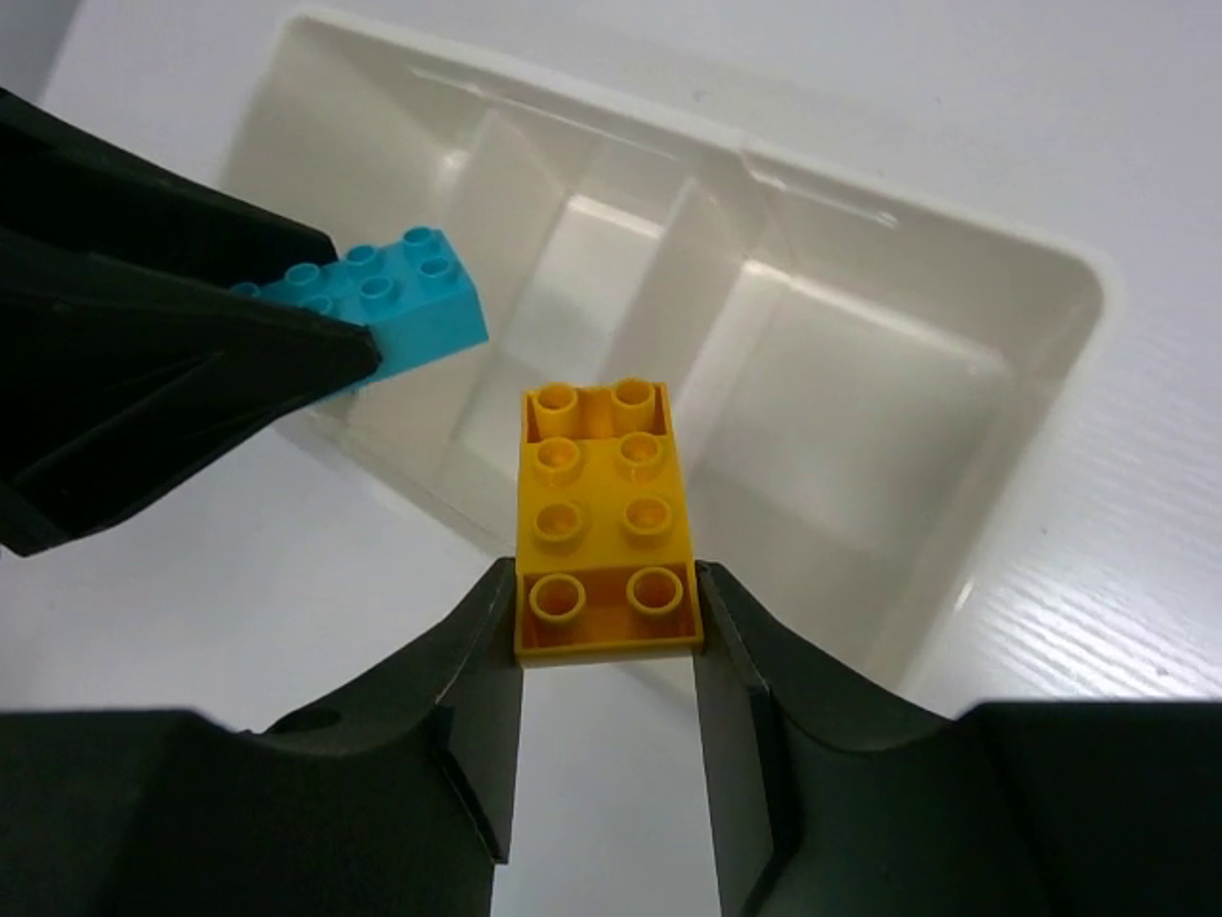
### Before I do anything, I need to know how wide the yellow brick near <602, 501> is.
roughly 3.1 centimeters

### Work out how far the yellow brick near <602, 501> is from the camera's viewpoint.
roughly 14.4 centimeters

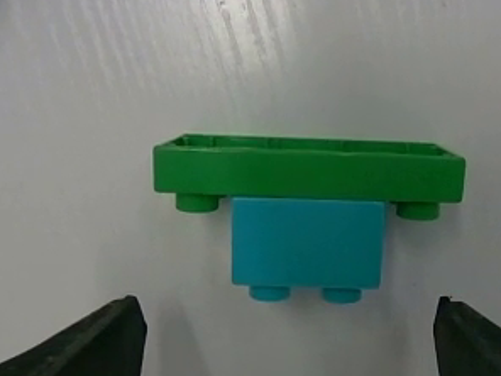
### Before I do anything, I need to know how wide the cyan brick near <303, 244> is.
roughly 1.9 centimeters

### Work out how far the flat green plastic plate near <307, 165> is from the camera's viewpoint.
roughly 13.6 centimeters

